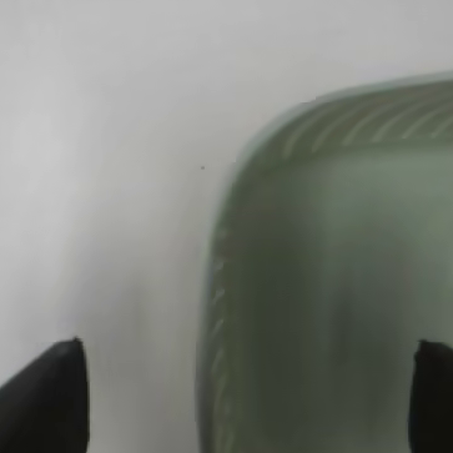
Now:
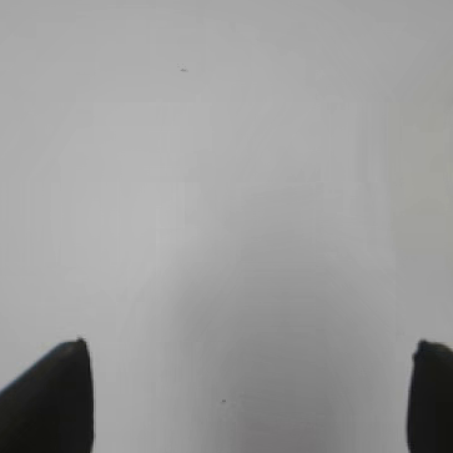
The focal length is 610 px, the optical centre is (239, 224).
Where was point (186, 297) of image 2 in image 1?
out of view
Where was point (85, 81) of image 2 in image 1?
out of view
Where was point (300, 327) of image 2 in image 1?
out of view
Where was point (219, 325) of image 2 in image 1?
out of view
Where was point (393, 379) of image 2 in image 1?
out of view
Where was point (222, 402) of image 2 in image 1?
out of view
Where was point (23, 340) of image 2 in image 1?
out of view
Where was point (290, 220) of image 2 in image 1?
out of view
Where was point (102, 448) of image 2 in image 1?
out of view
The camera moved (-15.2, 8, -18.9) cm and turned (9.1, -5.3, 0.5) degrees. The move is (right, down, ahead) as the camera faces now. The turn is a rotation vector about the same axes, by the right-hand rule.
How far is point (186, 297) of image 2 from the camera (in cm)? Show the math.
Same point in image 1: out of view, so can't triangulate
Depth by eye ≈ 38.7 cm
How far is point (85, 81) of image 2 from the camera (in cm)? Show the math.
Same point in image 1: out of view, so can't triangulate
Depth by eye ≈ 39.8 cm
